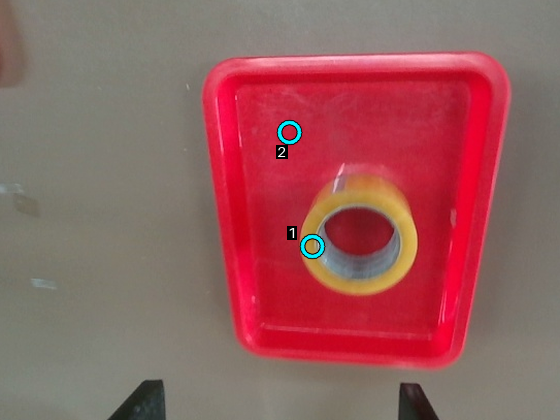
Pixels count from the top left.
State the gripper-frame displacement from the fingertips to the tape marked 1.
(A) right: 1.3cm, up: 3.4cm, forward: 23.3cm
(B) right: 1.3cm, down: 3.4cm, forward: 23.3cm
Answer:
A
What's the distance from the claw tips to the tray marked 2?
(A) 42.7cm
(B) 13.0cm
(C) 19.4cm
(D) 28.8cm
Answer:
D
